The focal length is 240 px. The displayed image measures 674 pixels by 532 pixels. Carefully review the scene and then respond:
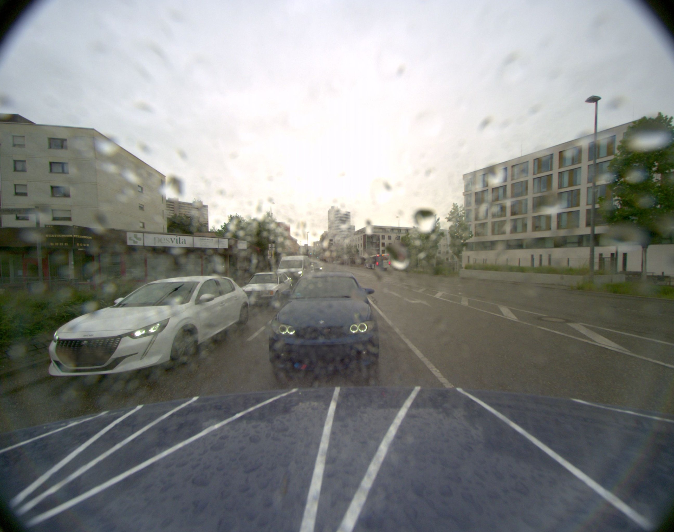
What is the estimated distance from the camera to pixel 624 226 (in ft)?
36.2

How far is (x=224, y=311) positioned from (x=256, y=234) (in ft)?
135

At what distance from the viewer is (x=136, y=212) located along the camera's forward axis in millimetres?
34756

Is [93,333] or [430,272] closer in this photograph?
[93,333]

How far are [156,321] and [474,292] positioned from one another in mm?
13471

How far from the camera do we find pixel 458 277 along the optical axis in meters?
22.4

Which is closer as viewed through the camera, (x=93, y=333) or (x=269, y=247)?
(x=93, y=333)

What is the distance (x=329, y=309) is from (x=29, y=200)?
42.4m

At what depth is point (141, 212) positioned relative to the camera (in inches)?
1416

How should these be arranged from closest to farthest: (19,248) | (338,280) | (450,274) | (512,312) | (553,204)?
(338,280) < (512,312) < (19,248) < (450,274) < (553,204)

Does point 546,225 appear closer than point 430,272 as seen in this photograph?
No

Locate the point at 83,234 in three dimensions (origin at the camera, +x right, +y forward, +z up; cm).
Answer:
(-1188, 1105, 158)

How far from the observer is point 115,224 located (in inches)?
1204

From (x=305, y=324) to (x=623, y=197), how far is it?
16.6m

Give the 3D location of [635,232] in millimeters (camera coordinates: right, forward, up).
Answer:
(13751, 10944, 1689)

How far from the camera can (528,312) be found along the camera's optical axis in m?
7.73

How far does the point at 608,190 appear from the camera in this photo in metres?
11.8

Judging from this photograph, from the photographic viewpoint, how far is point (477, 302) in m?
9.78

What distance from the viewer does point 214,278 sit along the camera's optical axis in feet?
72.5

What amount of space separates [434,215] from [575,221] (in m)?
30.4

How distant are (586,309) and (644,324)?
7.22ft

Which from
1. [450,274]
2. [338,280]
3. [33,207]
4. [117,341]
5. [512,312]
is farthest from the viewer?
[33,207]

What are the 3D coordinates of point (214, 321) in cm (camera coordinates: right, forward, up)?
(-261, 498, -111)
